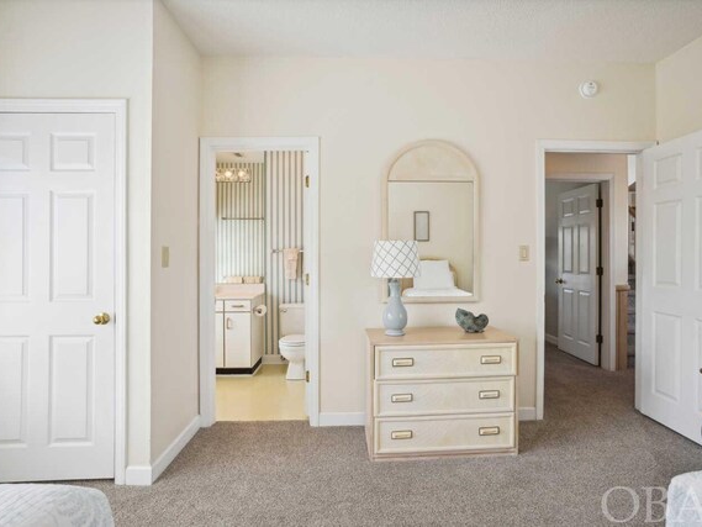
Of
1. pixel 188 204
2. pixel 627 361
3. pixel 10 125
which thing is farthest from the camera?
pixel 627 361

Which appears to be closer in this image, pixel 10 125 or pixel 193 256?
pixel 10 125

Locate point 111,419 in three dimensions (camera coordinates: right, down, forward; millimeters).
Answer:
(-1273, 827, 2211)

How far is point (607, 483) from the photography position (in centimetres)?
214

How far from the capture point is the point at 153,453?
2.25 meters

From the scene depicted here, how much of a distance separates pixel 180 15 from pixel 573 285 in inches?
187

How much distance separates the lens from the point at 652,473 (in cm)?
223

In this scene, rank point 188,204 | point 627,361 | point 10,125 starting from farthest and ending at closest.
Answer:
point 627,361 > point 188,204 > point 10,125

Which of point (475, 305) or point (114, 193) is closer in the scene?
point (114, 193)

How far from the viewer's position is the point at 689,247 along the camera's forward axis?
8.60ft

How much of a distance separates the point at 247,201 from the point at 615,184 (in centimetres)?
408

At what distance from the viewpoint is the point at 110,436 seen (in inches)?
87.1

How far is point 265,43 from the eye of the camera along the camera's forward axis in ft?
9.11

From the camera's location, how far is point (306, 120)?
2951 mm

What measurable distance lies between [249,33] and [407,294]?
79.6 inches

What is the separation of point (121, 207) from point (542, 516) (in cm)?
257

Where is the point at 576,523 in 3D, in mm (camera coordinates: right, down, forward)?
(1008, 1161, 1819)

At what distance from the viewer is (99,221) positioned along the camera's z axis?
222cm

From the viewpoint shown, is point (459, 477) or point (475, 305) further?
point (475, 305)

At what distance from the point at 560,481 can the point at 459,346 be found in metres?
0.86

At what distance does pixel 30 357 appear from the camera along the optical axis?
2.19m

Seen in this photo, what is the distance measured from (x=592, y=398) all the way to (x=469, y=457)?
5.49 ft

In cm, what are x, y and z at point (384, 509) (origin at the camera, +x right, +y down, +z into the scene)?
(16, 117, 195)
